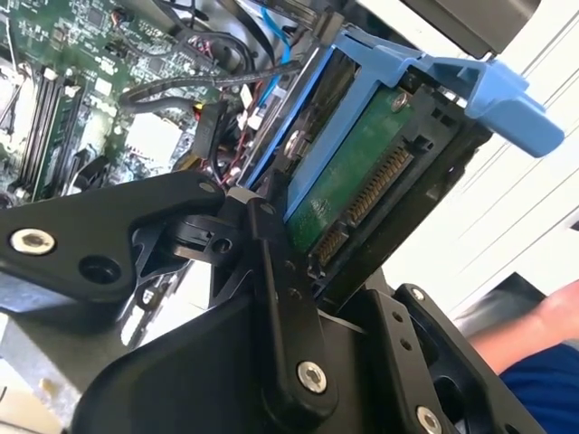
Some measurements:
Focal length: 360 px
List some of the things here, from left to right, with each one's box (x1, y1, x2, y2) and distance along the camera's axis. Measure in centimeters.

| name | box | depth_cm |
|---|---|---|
| green motherboard | [0, 0, 223, 177] | 32.1 |
| black cable | [115, 23, 185, 58] | 32.0 |
| black cable | [119, 61, 301, 114] | 18.6 |
| black cable | [152, 0, 255, 71] | 31.1 |
| blue cable | [257, 6, 290, 107] | 20.2 |
| green memory module | [287, 87, 414, 266] | 10.2 |

